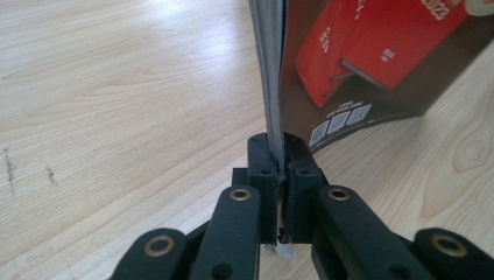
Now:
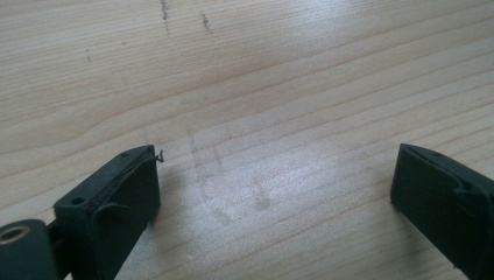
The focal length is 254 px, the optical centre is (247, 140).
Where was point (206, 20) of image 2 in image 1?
[52, 173]
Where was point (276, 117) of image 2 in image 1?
[114, 248]
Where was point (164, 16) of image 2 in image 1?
[10, 178]
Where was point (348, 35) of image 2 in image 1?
[171, 161]
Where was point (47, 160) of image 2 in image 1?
out of view
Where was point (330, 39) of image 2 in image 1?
[156, 167]
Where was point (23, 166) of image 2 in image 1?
out of view
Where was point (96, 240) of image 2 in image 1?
on the gripper
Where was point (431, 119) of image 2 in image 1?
hidden
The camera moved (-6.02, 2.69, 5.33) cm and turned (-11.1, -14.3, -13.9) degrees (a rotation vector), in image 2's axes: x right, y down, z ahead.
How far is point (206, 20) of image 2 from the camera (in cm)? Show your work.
In image 1: (52, 173)
Lens distortion: small
Corrected for the turn = (52, 173) rotated by (11.1, 14.3, 13.9) degrees = (140, 88)
Disparity in y = 88 - 20 = 68 px
Pixels from centre = 88 - 140 = -52 px
Depth = (focal length · move down - pixels from centre · move ahead) / disparity = (254 · 2.69 - (-52) · 5.33) / 68 = (683.26 - (-277.16)) / 68 = 960.42 / 68 = 14.1 cm
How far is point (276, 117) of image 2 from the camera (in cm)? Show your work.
In image 1: (114, 248)
Lens distortion: small
Corrected for the turn = (114, 248) rotated by (11.1, 14.3, 13.9) degrees = (178, 164)
Disparity in x = 178 - 276 = -98 px
Pixels from centre = 178 - 247 = -69 px
Depth = (focal length · move right - pixels from centre · move ahead) / disparity = (254 · (-6.02) - (-69) · 5.33) / (-98) = (-1529.08 - (-367.77)) / (-98) = -1161.31 / (-98) = 11.9 cm
